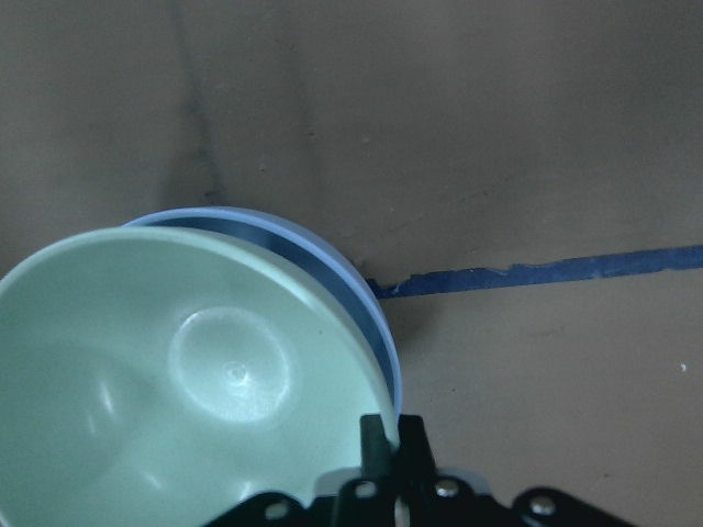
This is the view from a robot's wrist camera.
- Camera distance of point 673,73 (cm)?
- Point 673,73 sits about 18.3cm away.
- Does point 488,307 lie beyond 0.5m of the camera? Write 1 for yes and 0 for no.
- 0
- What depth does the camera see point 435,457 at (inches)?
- I'd say 10.0in.
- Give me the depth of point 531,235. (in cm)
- Estimated at 21.0cm.
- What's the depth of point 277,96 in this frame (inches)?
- 8.1in.
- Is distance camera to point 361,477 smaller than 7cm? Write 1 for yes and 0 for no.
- 0
